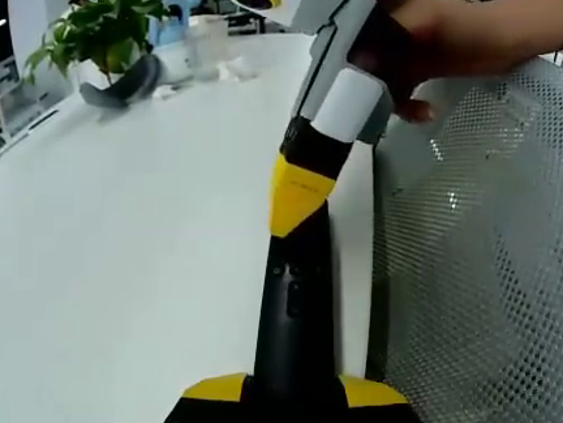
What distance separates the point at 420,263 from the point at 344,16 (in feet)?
0.479

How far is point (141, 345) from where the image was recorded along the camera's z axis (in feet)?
0.429

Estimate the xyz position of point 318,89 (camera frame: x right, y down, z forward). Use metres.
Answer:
(0.014, -0.049, 0.103)

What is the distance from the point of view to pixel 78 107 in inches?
22.50

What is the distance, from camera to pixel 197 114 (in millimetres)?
366

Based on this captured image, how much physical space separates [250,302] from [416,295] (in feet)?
0.328

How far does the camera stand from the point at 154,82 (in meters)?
0.480

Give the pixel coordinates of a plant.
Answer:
(114,26)

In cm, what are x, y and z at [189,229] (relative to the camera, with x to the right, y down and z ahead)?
(-6.9, 1.2, 19.7)

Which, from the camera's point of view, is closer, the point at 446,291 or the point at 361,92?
the point at 361,92

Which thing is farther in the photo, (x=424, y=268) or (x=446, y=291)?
(x=424, y=268)

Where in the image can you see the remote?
[296, 313]

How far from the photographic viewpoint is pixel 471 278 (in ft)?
0.387

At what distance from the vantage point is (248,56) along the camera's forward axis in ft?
2.253

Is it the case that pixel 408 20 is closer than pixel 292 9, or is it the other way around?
pixel 408 20

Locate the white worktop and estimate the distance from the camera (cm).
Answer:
[87, 282], 16.3 cm

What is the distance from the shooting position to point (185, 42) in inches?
18.05

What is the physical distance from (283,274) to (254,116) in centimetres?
25.8

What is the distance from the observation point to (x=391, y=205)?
0.208 metres

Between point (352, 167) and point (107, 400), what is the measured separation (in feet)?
0.849
